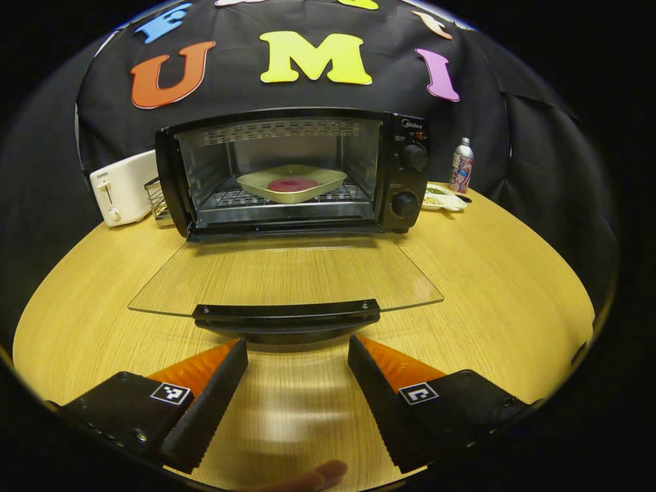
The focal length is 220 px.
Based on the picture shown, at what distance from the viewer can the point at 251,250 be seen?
272mm

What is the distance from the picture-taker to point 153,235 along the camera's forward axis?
29.5cm

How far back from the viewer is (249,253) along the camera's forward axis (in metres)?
0.27

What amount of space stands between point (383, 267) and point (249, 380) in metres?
0.20

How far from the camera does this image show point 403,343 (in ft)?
0.54

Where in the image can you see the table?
(501,287)

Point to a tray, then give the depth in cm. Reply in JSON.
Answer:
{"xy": [291, 182], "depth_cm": 31.3}

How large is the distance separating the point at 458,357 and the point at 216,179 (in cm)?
43.6

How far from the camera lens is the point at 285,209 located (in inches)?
10.99

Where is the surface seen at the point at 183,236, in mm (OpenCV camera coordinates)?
(-194, -17, 249)

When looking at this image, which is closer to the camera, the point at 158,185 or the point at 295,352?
the point at 295,352

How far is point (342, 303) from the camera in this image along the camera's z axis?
146 mm

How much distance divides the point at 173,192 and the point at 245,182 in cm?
12.5

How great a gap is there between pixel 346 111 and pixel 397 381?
26.1 centimetres

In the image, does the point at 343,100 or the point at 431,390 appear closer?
the point at 431,390

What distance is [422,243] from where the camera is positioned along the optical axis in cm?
30.1

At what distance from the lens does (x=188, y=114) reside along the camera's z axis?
0.41m

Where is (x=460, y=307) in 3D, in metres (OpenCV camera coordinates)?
(0.148, 0.073, 0.199)

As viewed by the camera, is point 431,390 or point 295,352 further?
point 295,352
